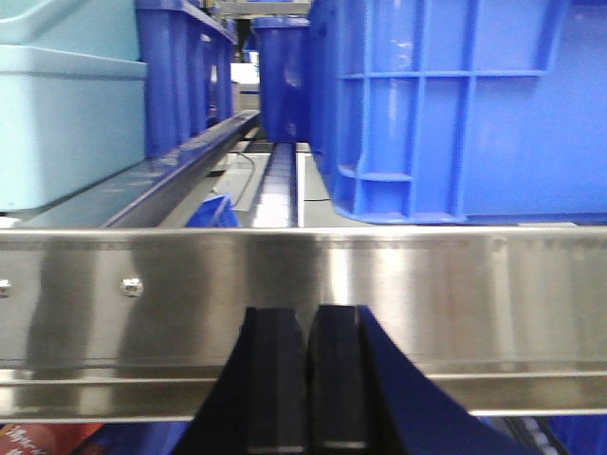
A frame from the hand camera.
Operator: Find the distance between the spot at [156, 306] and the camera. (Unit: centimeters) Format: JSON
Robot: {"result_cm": 20.8}
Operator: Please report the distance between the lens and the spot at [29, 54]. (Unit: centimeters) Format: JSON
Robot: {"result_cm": 28.2}
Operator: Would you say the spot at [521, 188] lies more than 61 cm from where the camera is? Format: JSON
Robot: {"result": false}
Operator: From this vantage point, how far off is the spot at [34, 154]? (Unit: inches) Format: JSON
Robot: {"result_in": 11.8}
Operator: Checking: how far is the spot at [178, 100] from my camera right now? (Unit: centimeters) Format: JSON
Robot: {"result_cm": 53.8}
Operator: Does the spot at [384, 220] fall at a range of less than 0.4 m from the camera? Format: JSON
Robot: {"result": true}
